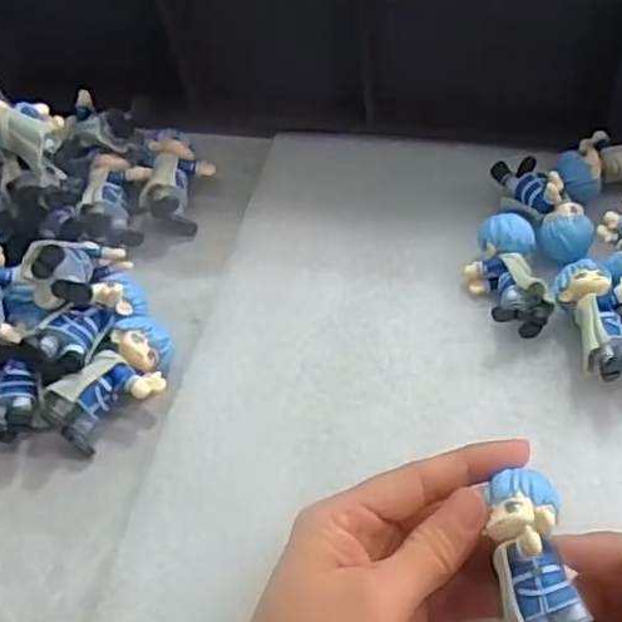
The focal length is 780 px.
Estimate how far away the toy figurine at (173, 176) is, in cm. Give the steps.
Opposite edges: (187, 138), (159, 221)
True span ≈ 4.7 cm
Span in the image = √((187 − 159)² + (221 − 138)²) = 88 px
Distance = focal length × true span / span in the image = 780 × 4.7 / 88 = 41.7 cm
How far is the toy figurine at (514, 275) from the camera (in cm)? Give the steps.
Opposite edges: (493, 214), (527, 339)
True span ≈ 6.2 cm
Span in the image = √((527 − 493)² + (339 − 214)²) = 130 px
Distance = focal length × true span / span in the image = 780 × 6.2 / 130 = 37.2 cm
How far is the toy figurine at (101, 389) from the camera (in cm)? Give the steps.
Opposite edges: (59, 432), (164, 329)
True span ≈ 6.4 cm
Span in the image = √((164 − 59)² + (432 − 329)²) = 147 px
Distance = focal length × true span / span in the image = 780 × 6.4 / 147 = 34.0 cm
